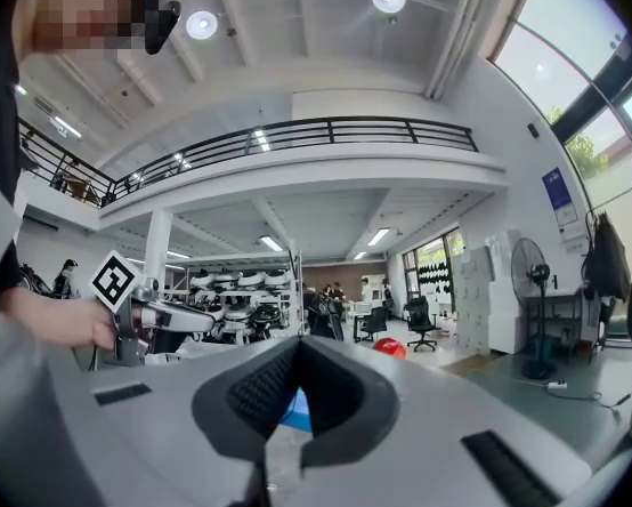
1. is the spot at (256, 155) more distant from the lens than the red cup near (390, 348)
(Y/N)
Y
